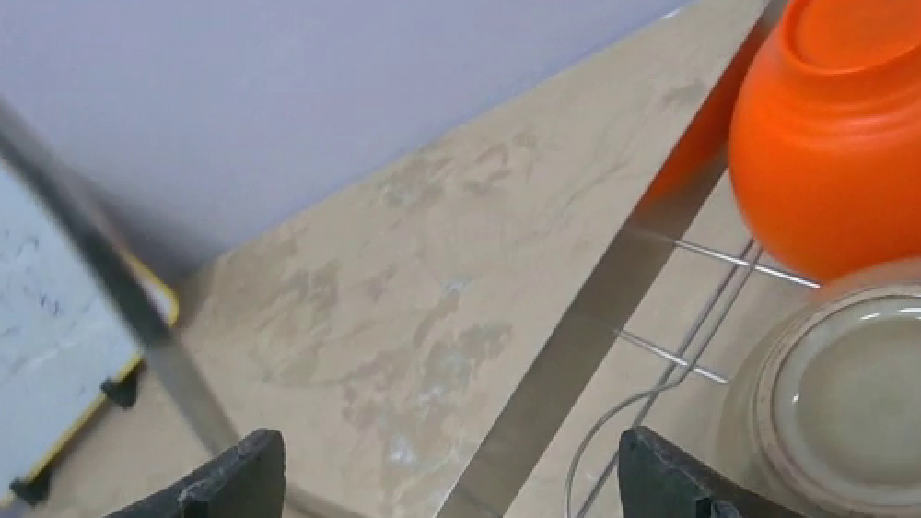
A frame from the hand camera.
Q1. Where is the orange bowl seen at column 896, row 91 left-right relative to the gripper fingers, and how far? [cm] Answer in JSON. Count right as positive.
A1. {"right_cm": 10.9}

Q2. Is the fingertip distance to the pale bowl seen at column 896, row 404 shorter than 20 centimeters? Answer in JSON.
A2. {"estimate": true}

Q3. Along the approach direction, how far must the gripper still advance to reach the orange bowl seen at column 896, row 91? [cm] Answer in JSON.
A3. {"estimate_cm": 8.1}

